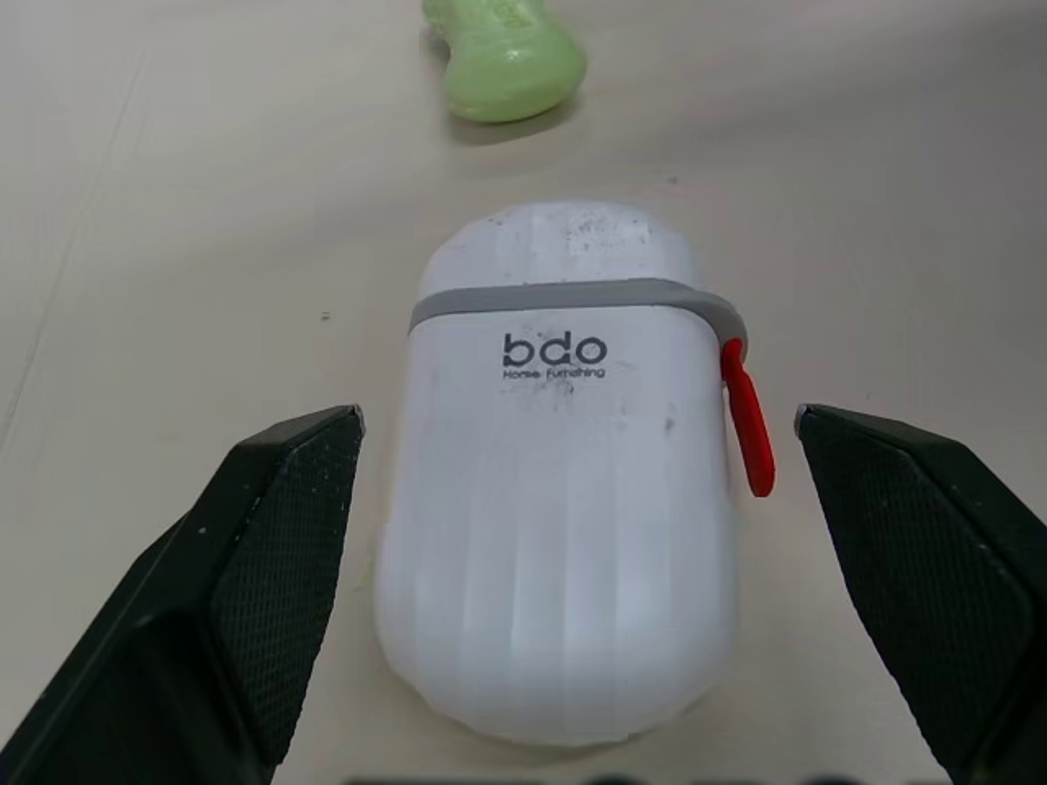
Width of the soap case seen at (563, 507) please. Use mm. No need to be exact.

Around 67 mm, I'd say.

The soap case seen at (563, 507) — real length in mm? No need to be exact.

Approximately 117 mm.

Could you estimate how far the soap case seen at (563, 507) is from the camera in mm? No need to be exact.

About 116 mm.

